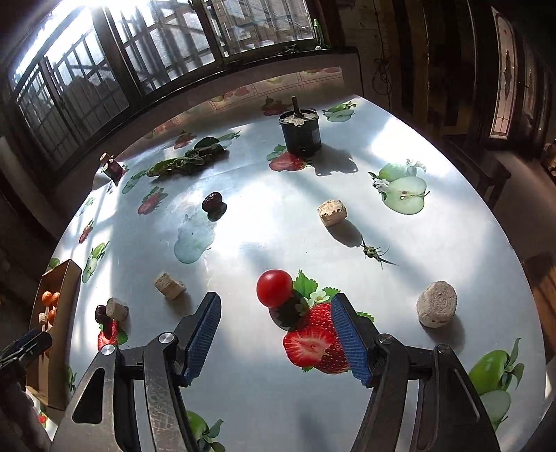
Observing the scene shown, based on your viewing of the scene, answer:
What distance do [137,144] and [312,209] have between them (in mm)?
659

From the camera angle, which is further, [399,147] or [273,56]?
[273,56]

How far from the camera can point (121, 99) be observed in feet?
3.191

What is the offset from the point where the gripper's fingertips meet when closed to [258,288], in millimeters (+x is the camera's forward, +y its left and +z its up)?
(42, 15, -3)

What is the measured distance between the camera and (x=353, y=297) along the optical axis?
0.546 feet

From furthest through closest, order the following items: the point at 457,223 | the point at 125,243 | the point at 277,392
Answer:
the point at 125,243 → the point at 457,223 → the point at 277,392

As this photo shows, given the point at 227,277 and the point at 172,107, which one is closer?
the point at 227,277

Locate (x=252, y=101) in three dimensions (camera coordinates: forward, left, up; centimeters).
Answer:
(47.9, 5.9, 36.7)

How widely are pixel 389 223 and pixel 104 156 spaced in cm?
76.6

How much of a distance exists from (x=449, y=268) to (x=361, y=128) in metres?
0.277

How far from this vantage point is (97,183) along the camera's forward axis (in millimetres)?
544

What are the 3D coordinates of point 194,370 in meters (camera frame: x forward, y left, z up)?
(0.067, 0.031, -0.051)

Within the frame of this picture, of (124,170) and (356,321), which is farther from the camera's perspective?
(124,170)

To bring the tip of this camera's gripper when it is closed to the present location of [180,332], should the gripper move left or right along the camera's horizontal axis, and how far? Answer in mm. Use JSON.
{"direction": "left", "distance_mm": 42}

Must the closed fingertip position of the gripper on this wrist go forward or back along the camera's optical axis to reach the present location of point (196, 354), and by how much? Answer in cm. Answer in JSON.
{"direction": "back", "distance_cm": 5.6}

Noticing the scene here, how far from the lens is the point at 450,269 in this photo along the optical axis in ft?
0.476

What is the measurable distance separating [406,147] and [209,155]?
0.332 meters

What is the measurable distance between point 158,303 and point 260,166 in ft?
0.799

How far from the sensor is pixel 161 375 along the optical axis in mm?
53

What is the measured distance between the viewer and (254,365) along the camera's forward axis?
0.498ft

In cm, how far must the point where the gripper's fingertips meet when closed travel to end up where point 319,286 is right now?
6.5

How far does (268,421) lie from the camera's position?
12.0 centimetres

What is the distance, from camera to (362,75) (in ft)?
2.977

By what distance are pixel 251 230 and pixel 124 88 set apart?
1523mm

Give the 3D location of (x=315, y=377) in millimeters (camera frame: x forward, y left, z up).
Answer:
(135, -31, -103)

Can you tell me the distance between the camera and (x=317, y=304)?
0.562 ft

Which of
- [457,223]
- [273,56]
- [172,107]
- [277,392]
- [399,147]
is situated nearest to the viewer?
[277,392]
